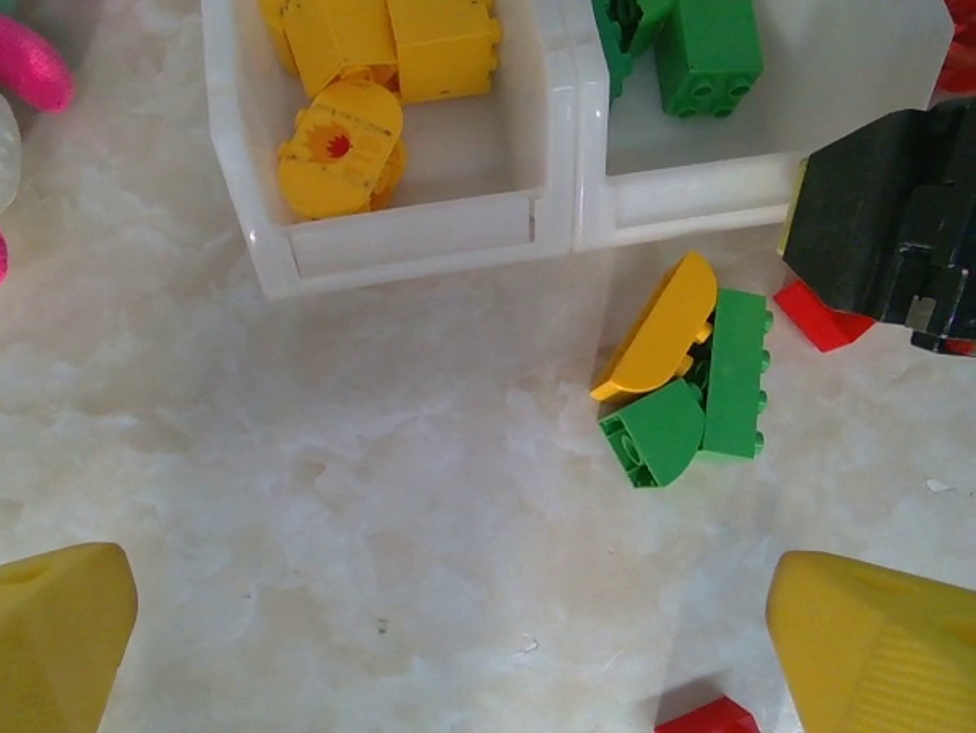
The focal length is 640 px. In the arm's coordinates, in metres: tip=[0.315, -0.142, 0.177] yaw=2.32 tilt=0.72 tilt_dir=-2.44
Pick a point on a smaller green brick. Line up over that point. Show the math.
Smaller green brick: at (707, 49)
Going straight down, the gripper lands at: (429, 543)
Gap right in the picture ≈ 0.110 m
Gap up in the picture ≈ 0.198 m
Picture right, in the arm's axes = (cos(yaw), sin(yaw)) = (cos(2.32), sin(2.32)) = (-0.681, 0.732)
Picture up, in the arm's axes = (-sin(yaw), cos(yaw)) = (-0.732, -0.681)
Move = gap right · picture right + gap up · picture up = 0.110 · (-0.681, 0.732) + 0.198 · (-0.732, -0.681) = (-0.220, -0.054) m
New position = tip + move = (0.315, -0.142) + (-0.220, -0.054) = (0.095, -0.196) m
Length of the move = √((-0.220)² + (-0.054)²) = 0.227 m
Already lined up (within 0.02 m)? 0.227 ≥ 0.02, so no
